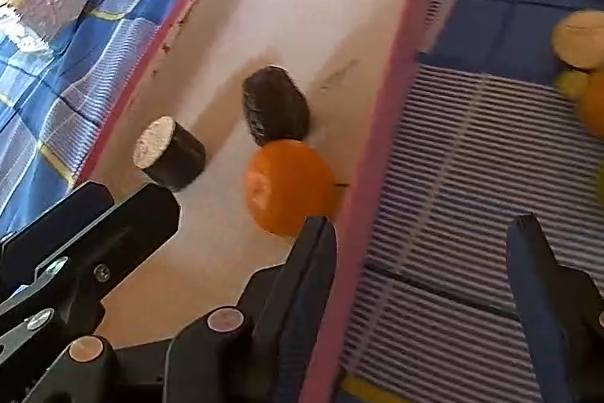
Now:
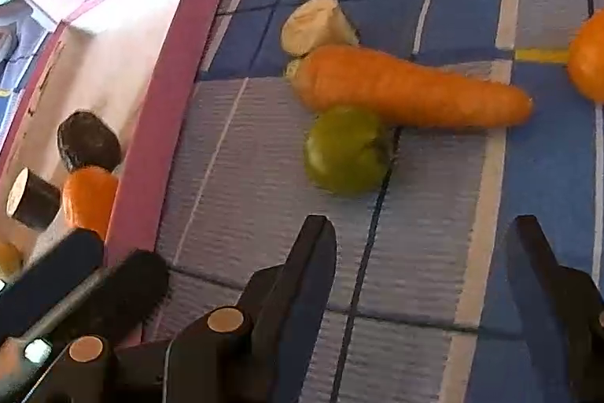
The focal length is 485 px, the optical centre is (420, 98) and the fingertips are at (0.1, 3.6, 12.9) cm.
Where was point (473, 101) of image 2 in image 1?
out of view
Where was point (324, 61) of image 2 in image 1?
out of view
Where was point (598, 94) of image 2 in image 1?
out of view
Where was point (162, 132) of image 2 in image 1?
[391, 115]
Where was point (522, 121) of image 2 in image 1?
out of view
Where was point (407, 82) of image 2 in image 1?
out of view
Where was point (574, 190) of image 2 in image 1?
out of view
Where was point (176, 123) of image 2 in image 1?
[399, 106]
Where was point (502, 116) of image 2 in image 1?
out of view
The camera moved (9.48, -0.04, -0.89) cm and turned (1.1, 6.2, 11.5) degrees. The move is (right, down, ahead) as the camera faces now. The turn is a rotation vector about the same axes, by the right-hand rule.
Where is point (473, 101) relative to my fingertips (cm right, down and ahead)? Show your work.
In image 1: out of view, so can't triangulate
Depth ≈ 16.7 cm
Right of the camera = (x − centre x) × depth ÷ focal length = (473 − 420) × 16.7 ÷ 485 = 1.8 cm
Down from the camera = (y − centre y) × depth ÷ focal length = (101 − 98) × 16.7 ÷ 485 = 0.1 cm
Offset = (right, down, depth) − fingertips = (1.8, 0.1, 16.7) − (0.1, 3.6, 12.9) = (1.7, -3.5, 3.8) cm
Between the fingers? no
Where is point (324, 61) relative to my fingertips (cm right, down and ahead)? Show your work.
In image 1: out of view, so can't triangulate
Depth ≈ 19.1 cm
Right of the camera = (x − centre x) × depth ÷ focal length = (324 − 420) × 19.1 ÷ 485 = -3.8 cm
Down from the camera = (y − centre y) × depth ÷ focal length = (61 − 98) × 19.1 ÷ 485 = -1.5 cm
Offset = (right, down, depth) − fingertips = (-3.8, -1.5, 19.1) − (0.1, 3.6, 12.9) = (-3.9, -5.1, 6.2) cm
Between the fingers? no
